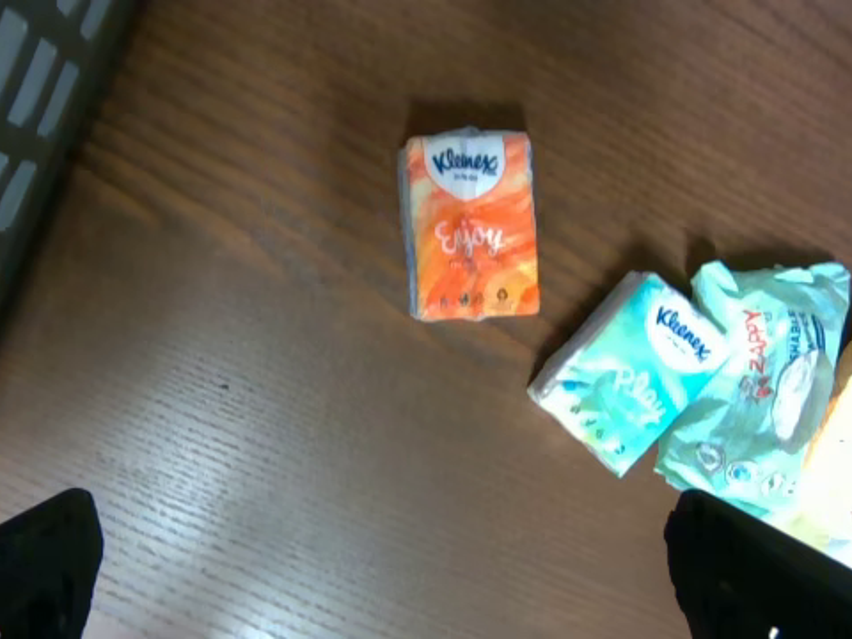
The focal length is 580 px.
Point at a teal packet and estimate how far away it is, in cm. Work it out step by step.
Position in the image: (645, 354)
Endpoints: (572, 432), (690, 305)
Apparent size = √((690 − 572)² + (432 − 305)²) = 173 px
Real size ≈ 7.3 cm
Depth = focal length × real size / apparent size = 580 × 7.3 / 173 = 24.5 cm
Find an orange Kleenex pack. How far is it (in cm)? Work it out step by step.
Position in the image: (467, 167)
Endpoints: (463, 130), (473, 318)
Apparent size = √((473 − 463)² + (318 − 130)²) = 188 px
Real size ≈ 7.5 cm
Depth = focal length × real size / apparent size = 580 × 7.5 / 188 = 23.1 cm
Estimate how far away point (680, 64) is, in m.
0.26
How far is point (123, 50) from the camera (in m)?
0.24
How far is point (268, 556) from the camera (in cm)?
26.8
